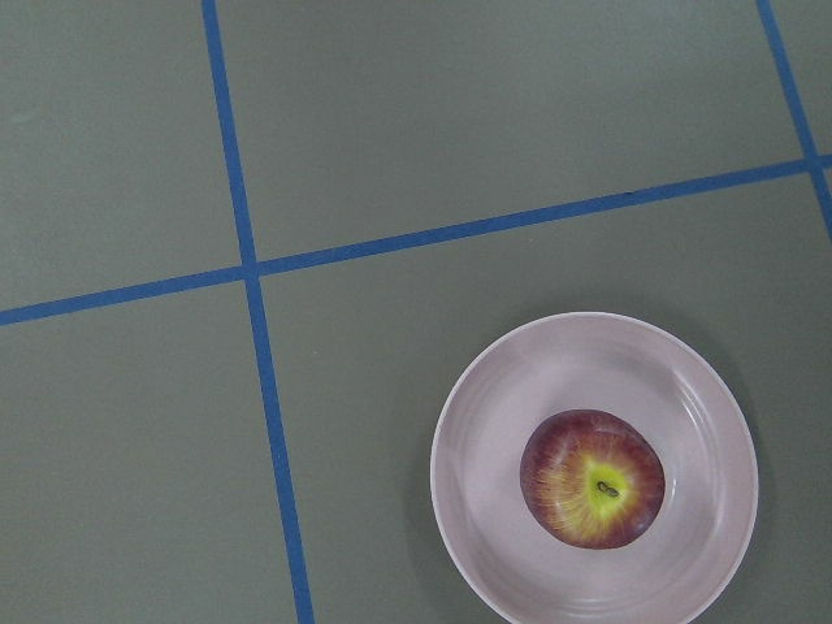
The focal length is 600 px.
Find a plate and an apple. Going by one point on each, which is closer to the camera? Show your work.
Plate: at (593, 360), depth ≈ 39.9 cm
Apple: at (590, 473), depth ≈ 32.8 cm
Comparison: 32.8 < 39.9
Closer to the camera: apple
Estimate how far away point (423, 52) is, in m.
0.44
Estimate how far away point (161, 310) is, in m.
0.41
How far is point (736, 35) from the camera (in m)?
0.44
